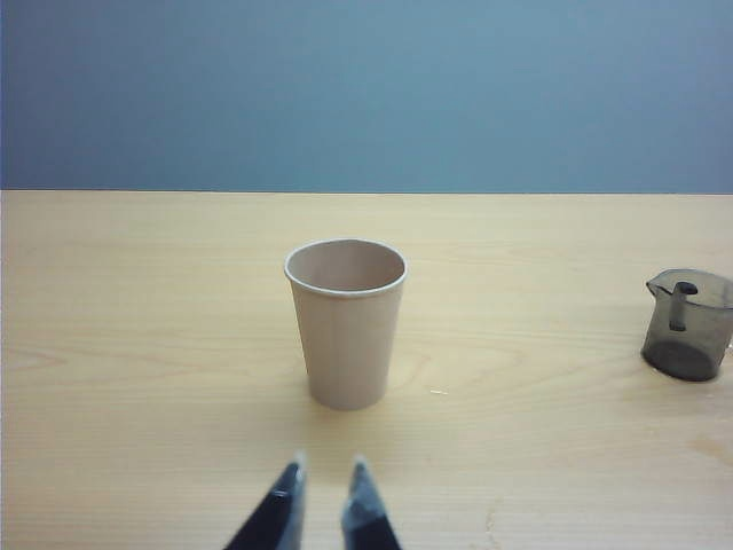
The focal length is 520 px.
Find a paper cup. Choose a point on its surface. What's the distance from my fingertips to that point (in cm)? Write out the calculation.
Where the fingertips would meet: at (325, 484), depth ≈ 9.5 cm
Paper cup: at (346, 328), depth ≈ 29.7 cm
Ahead = object depth − fingertip depth = 29.7 − 9.5 = 20.2 cm
Right of the fingertips ≈ -0.8 cm
Down from the fingertips ≈ -0.8 cm
Straight-line distance = √(ahead² + right² + down²) = √(20.2² + (-0.8)² + (-0.8)²) = 20.2 cm
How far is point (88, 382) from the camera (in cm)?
35.9
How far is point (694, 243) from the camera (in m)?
0.578
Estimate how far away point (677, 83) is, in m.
0.664
